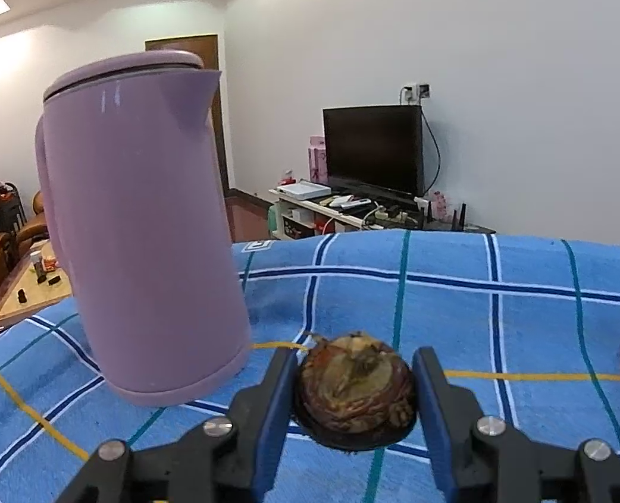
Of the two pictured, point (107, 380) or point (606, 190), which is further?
point (606, 190)

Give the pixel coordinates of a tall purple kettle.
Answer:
[138,246]

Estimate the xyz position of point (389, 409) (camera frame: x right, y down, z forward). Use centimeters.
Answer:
(2.2, 4.5, 9.5)

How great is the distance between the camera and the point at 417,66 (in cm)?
161.6

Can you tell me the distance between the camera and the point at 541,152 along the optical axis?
46.67 inches

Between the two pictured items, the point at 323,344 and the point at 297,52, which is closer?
the point at 323,344

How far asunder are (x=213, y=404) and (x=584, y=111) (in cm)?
143.1

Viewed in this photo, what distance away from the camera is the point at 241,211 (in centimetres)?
382.9

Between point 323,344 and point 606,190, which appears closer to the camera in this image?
point 323,344

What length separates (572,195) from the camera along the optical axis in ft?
3.634

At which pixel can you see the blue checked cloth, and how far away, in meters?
(513, 311), 0.257 meters

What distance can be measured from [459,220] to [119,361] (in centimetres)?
145.3

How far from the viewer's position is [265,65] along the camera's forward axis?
9.940 feet

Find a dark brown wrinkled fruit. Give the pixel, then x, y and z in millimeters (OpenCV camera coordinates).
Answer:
(356,383), at (13, 38, 100)

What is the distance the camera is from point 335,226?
1990mm

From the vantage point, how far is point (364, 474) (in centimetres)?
16.5

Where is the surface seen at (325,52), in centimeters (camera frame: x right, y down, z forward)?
(7.3, -136.9, 222.9)

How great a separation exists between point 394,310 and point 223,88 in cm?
437.8

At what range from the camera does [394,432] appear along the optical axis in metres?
0.095

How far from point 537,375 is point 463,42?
1.619m
